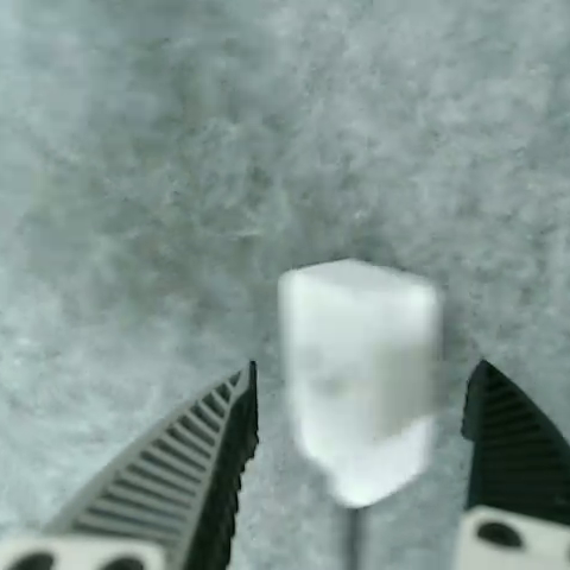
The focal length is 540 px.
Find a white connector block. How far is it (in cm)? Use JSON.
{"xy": [361, 323], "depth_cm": 12.0}
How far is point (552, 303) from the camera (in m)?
0.118
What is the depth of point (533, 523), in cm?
7.5
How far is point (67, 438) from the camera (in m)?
0.142
